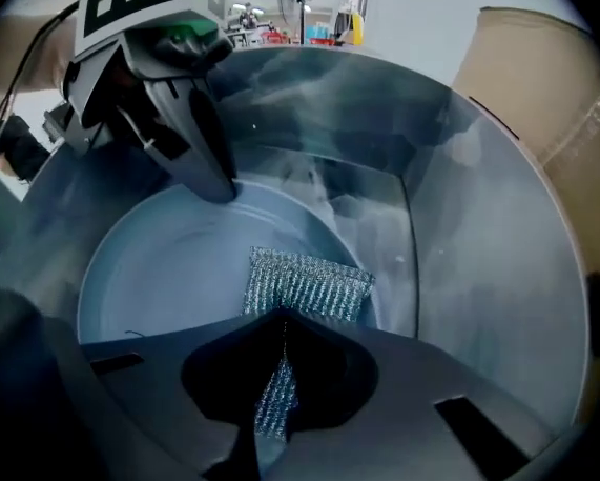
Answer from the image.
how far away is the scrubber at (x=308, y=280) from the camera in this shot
4.6 in
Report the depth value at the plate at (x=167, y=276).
4.5 in
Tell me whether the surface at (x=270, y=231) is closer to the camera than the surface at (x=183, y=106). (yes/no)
no
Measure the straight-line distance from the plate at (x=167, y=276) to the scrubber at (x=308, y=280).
4.8 in
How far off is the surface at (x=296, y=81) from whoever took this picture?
4.4 in
